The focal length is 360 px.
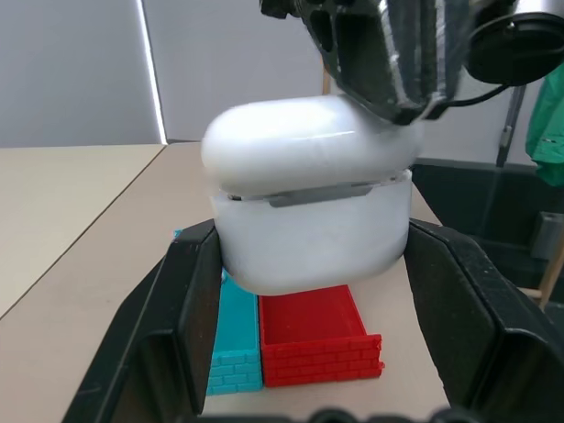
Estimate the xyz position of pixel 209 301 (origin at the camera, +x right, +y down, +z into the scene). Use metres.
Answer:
(-0.016, 0.020, 0.080)

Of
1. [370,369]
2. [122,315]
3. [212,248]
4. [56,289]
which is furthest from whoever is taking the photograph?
[56,289]

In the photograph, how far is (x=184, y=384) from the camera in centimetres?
6.4

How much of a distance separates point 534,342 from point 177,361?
5.8 centimetres

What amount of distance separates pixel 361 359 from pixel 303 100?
185 mm

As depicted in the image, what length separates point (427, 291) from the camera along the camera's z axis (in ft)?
0.265

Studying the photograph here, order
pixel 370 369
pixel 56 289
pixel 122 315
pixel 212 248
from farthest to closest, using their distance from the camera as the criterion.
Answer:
pixel 56 289 > pixel 370 369 > pixel 212 248 > pixel 122 315

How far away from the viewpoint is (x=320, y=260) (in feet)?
0.283

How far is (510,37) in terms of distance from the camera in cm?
24.3

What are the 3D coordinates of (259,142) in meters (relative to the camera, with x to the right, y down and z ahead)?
(-0.005, -0.014, 0.072)

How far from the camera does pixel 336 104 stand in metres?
0.077

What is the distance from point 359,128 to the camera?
73 millimetres

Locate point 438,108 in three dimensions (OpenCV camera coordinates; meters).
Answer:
(0.027, -0.018, 0.062)

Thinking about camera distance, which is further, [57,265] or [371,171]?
[57,265]

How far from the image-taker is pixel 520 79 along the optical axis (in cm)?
27.1

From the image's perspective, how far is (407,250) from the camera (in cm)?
9.4

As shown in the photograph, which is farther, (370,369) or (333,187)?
(370,369)

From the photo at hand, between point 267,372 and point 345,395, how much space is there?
49mm

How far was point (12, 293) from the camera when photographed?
31.8 centimetres

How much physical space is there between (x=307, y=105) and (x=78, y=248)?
38.8cm

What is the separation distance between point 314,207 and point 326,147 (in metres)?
0.015

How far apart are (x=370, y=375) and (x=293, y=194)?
7.25 inches
